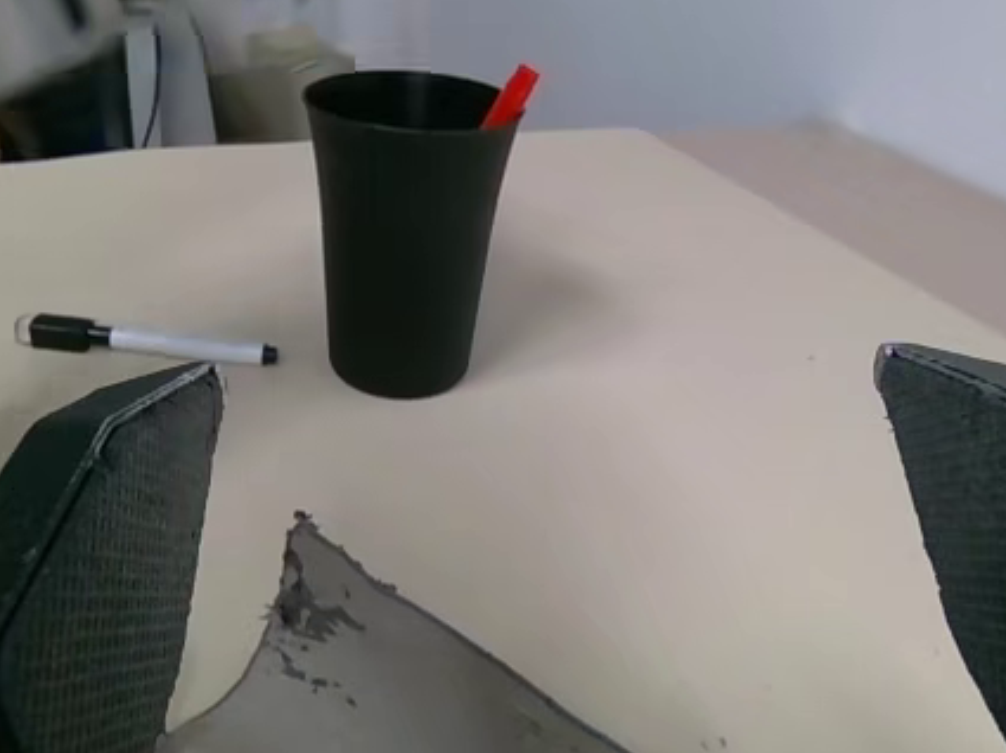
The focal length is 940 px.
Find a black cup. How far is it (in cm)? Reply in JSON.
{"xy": [424, 316], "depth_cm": 36.1}
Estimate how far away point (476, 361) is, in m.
0.408
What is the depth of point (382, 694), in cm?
23.4
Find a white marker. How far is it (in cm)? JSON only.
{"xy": [46, 332], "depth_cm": 38.1}
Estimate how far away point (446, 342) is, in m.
0.375
